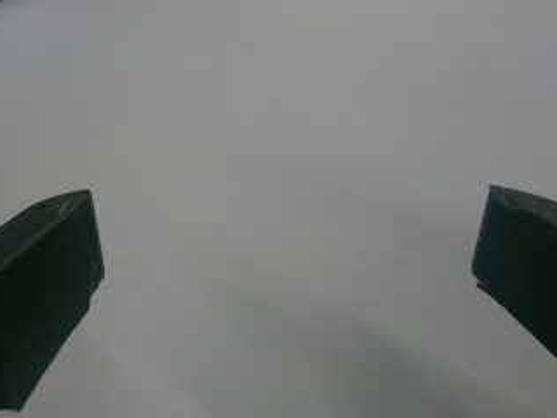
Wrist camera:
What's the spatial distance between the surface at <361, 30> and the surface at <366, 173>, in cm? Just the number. 14.3
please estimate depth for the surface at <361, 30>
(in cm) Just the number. 27.0
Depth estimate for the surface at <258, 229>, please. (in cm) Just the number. 16.5
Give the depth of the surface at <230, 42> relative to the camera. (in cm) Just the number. 27.6
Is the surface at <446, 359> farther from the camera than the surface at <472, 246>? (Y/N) N
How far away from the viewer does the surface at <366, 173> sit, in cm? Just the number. 18.0
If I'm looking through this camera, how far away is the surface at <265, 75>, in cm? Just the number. 24.4
